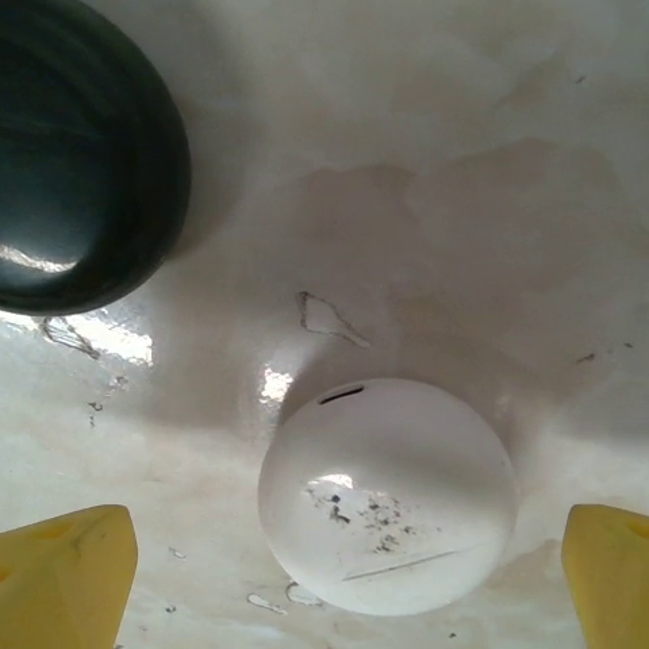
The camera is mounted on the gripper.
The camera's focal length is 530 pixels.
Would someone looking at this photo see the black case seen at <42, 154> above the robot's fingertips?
Yes
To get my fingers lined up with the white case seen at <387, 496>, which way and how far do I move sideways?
Right: 7 mm
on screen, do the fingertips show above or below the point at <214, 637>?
Above
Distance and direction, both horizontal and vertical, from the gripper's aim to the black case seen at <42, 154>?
Left: 43 mm; up: 62 mm
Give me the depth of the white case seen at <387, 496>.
93 mm
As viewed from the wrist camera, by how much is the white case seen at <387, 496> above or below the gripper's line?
Up: 6 mm
